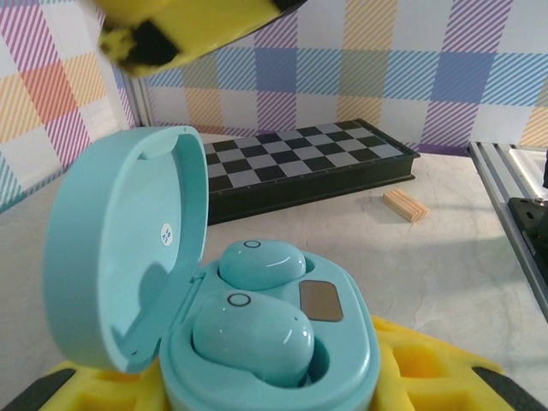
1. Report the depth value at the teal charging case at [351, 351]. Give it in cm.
Around 5.7cm
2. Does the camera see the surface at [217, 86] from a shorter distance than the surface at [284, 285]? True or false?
False
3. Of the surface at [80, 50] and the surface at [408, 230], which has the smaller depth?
The surface at [408, 230]
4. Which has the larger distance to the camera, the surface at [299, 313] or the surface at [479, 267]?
The surface at [479, 267]
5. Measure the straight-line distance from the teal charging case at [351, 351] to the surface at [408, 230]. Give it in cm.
Around 41.8cm
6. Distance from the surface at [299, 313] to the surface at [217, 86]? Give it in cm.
Around 75.5cm
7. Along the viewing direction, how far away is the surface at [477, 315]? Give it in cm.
Around 32.9cm
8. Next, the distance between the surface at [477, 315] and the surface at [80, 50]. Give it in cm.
Around 76.9cm
